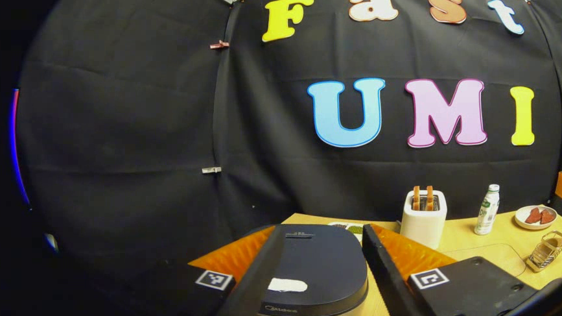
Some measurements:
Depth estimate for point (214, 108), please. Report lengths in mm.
1067 mm

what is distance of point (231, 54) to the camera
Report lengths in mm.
1036 mm

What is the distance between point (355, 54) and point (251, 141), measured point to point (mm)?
684 mm

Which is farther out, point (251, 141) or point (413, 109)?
Point (251, 141)

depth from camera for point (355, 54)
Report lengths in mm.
770 mm

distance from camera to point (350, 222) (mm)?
840 mm

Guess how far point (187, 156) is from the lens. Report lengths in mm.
951 mm

